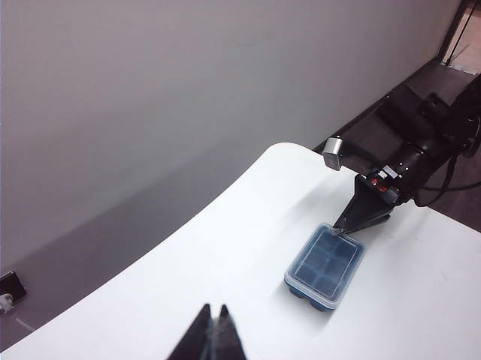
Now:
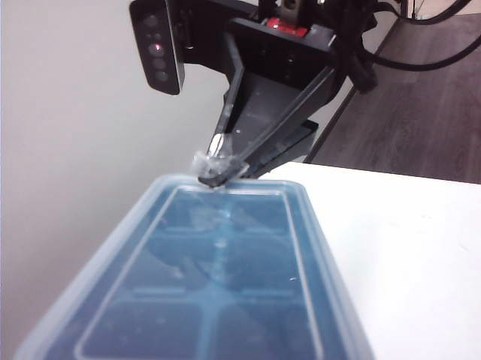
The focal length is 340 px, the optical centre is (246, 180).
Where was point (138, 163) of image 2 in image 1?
[161, 99]
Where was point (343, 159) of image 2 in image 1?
hidden
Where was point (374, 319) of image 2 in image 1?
[351, 306]
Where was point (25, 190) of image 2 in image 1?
[52, 82]
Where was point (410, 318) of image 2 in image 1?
[382, 316]
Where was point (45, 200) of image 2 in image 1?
[67, 99]
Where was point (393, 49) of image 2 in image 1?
[419, 85]
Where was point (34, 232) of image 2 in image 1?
[47, 125]
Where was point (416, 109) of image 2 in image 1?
hidden
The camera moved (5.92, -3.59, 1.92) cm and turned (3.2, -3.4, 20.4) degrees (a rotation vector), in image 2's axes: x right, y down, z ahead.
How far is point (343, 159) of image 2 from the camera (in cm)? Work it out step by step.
Same point in image 1: hidden, so can't triangulate
Estimated depth ≈ 169.1 cm
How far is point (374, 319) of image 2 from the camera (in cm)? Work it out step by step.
Same point in image 1: (351, 306)
Lens distortion: small
Without the rotation = (351, 306) rotated by (-3.2, 3.4, -20.4) degrees = (418, 280)
Parallax in x = 418 − 374 = 44 px
Pixels from centre = 418 − 246 = 172 px
Depth = (focal length × move right − pixels from centre × move ahead) ÷ parallax = (340 × 5.92 − 172 × 1.92) ÷ 44 = (2012.8 − 330.24) ÷ 44 = 1682.56 ÷ 44 = 38.2 cm
